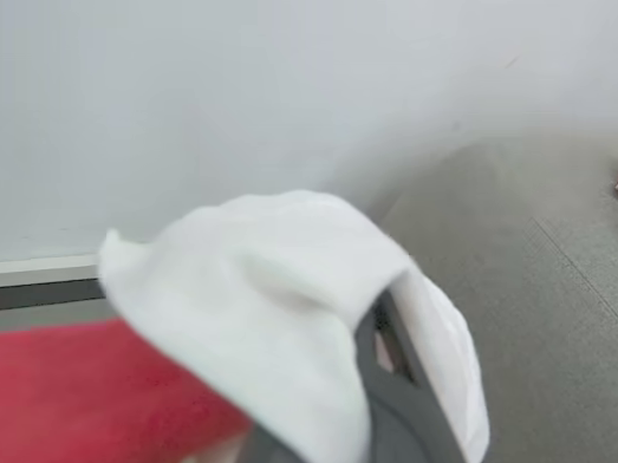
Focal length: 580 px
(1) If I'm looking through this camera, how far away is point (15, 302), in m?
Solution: approximately 0.627 m
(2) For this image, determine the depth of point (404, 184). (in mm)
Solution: approximately 784 mm
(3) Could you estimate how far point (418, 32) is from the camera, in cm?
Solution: approximately 60.4 cm
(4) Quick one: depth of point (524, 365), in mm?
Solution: approximately 481 mm
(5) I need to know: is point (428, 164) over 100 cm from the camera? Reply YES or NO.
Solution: NO
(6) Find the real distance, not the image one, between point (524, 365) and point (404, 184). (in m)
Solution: approximately 0.355 m
